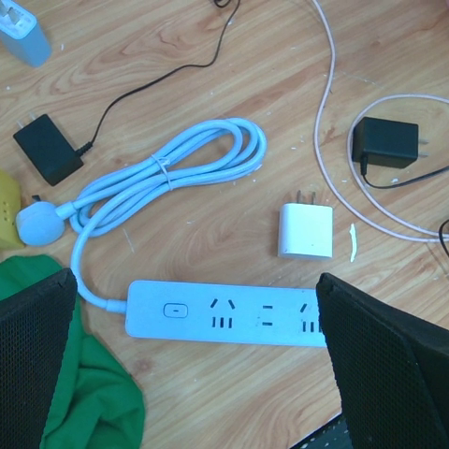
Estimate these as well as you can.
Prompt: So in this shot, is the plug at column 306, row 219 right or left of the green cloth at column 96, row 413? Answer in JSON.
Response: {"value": "right"}

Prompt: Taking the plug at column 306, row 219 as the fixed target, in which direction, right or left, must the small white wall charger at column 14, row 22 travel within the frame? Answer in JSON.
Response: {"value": "right"}

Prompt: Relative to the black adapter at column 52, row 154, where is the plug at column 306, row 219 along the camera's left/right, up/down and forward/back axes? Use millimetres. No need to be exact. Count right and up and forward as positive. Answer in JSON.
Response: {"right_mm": 209, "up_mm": -54, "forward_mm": -6}

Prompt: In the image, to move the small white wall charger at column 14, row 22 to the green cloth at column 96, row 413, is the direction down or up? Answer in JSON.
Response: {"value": "down"}

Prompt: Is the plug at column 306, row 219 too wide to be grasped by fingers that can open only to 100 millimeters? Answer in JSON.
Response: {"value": false}

